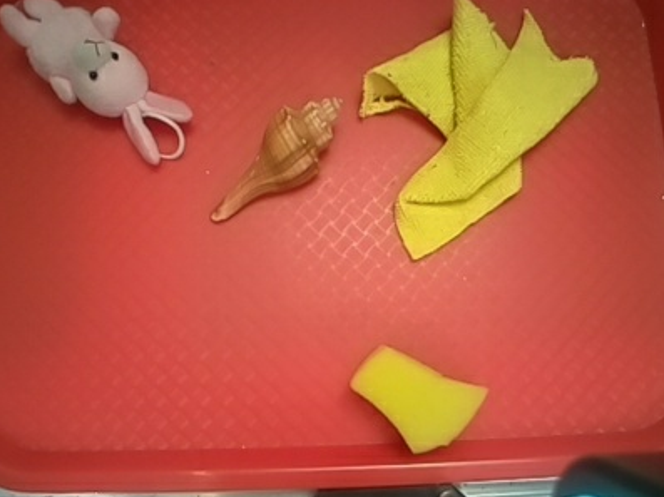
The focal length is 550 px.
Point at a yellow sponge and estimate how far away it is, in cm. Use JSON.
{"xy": [415, 395], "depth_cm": 25.4}
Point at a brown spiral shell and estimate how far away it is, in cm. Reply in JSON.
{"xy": [280, 159], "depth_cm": 26.3}
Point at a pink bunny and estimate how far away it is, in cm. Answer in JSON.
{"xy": [87, 67], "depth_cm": 25.9}
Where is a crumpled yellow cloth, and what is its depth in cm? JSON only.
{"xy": [482, 117], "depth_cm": 26.5}
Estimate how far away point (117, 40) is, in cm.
29.2
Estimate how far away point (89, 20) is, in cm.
26.9
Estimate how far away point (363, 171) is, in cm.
28.5
